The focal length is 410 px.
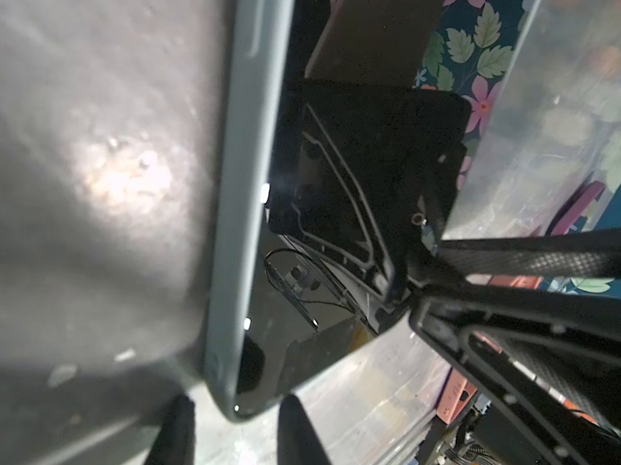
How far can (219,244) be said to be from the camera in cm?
7.7

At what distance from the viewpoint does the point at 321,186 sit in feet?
0.28

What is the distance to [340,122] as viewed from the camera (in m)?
0.08

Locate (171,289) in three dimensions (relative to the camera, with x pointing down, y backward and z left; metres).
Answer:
(0.010, -0.074, 0.026)

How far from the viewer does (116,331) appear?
69 mm

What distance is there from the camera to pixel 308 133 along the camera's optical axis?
0.251ft

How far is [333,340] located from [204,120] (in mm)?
81

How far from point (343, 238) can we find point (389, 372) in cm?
13.8

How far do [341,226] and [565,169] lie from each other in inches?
9.81

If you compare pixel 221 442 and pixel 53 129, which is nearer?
pixel 53 129

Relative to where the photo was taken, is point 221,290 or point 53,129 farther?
point 221,290

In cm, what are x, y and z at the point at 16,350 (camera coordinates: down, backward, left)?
(1.6, -5.6, 4.3)

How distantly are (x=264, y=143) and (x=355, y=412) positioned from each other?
17.0cm

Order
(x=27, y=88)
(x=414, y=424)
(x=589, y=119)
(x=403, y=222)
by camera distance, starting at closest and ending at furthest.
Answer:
(x=27, y=88)
(x=403, y=222)
(x=589, y=119)
(x=414, y=424)

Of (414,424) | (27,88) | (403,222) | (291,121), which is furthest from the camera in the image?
(414,424)

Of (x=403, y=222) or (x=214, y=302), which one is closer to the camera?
(x=214, y=302)

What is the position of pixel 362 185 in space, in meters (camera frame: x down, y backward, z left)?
(-0.010, -0.092, -0.010)

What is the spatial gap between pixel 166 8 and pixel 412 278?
87 millimetres

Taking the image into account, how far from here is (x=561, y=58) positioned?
175 mm

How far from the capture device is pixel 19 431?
0.209ft

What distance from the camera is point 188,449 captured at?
0.271ft

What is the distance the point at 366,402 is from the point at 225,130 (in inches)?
6.97

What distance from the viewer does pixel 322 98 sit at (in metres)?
0.08
